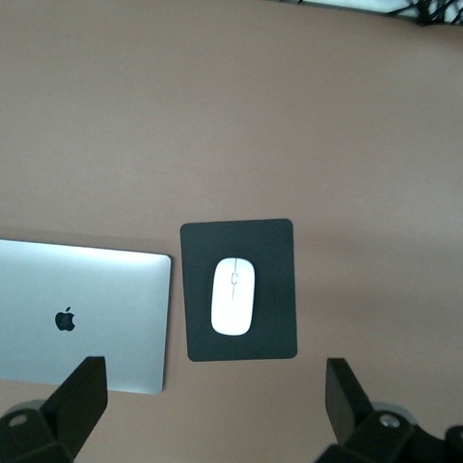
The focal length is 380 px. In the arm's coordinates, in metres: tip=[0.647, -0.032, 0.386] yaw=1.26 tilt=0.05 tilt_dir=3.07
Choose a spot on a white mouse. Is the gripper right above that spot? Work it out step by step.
White mouse: at (234, 274)
Going straight down, the gripper lands at: (235, 268)
Offset right in the image ≈ -0.002 m
Offset up in the image ≈ -0.008 m
Image right, in the arm's axes = (cos(yaw), sin(yaw)) = (cos(1.26), sin(1.26)) = (0.306, 0.952)
Image up, in the arm's axes = (-sin(yaw), cos(yaw)) = (-0.952, 0.306)
Move = offset right × image right + offset up × image up = -0.002 × (0.306, 0.952) + (-0.008) × (-0.952, 0.306) = (0.007, -0.004) m
Target = tip + move = (0.647, -0.032) + (0.007, -0.004) = (0.654, -0.036) m
Length of the move = √(0.007² + (-0.004)²) = 0.008 m
Lined up (within 0.02 m)? 0.008 < 0.02, so yes
